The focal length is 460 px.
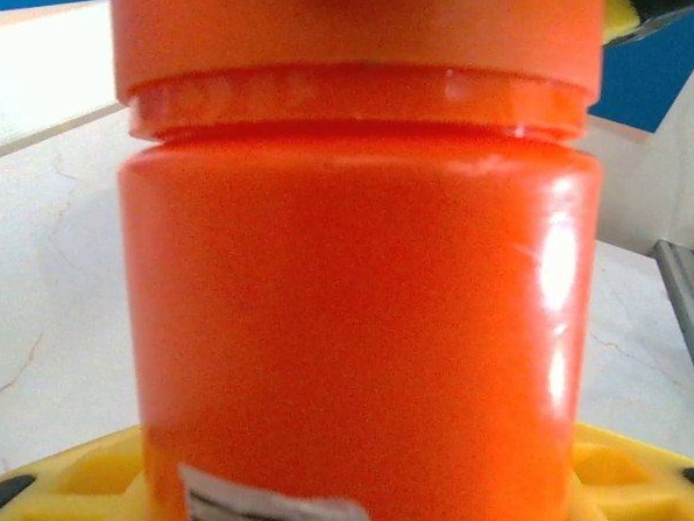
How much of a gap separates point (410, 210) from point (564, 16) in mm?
26

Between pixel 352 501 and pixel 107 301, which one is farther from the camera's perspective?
pixel 107 301

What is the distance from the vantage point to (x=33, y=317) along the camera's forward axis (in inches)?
12.74

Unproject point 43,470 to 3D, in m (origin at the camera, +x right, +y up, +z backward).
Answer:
(-0.044, -0.030, -0.066)

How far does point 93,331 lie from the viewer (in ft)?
1.065

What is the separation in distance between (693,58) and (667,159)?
113mm

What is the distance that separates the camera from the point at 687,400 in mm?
376

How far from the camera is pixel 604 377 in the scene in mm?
380

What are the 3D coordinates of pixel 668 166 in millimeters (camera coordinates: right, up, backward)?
(391, 115, -547)

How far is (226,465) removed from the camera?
52 millimetres

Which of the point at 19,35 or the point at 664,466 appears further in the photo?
the point at 19,35

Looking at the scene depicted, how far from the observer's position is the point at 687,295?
504 millimetres

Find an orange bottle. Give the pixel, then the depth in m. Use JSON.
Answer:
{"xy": [361, 324], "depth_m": 0.046}

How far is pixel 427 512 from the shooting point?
50 millimetres

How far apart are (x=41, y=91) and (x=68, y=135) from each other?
2.06 inches

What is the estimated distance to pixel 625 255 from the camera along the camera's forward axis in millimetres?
547

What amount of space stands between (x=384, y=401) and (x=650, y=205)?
661mm

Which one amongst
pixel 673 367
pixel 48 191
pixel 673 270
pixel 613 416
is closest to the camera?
pixel 613 416

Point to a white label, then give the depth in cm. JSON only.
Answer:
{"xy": [273, 513], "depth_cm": 5.1}
